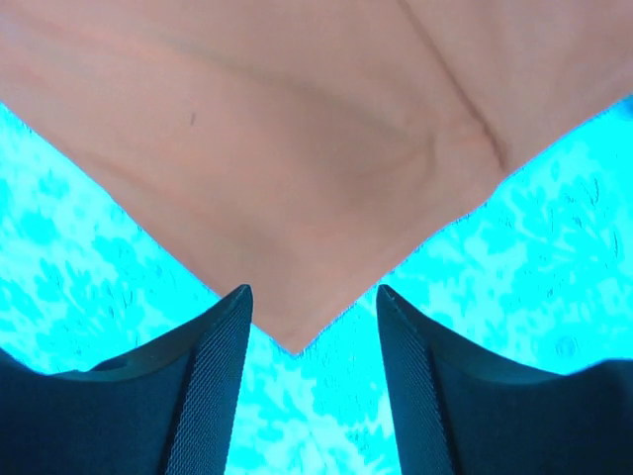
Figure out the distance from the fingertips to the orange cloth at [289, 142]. I'd put it at 131mm.
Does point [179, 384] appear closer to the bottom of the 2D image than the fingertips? Yes.
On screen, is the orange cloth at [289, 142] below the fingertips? No.
